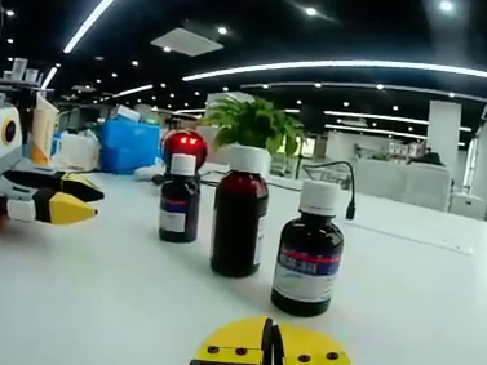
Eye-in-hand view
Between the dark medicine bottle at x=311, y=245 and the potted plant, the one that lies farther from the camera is the potted plant.
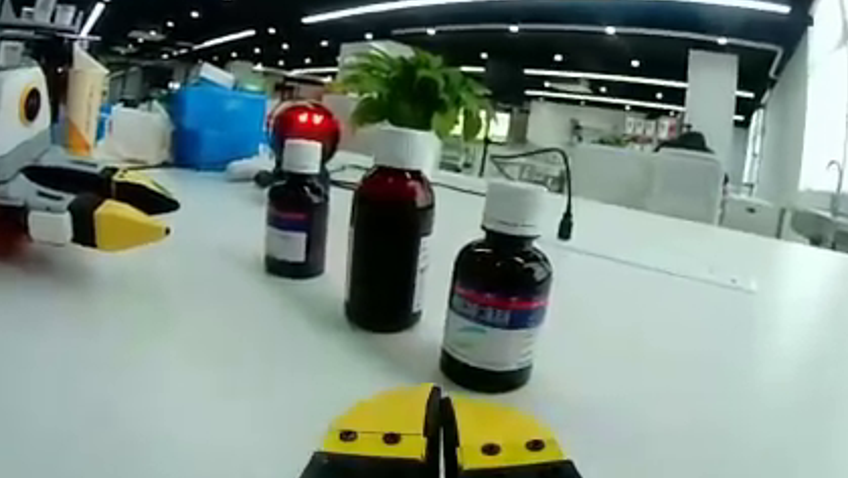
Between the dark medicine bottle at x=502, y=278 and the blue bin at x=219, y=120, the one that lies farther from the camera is the blue bin.
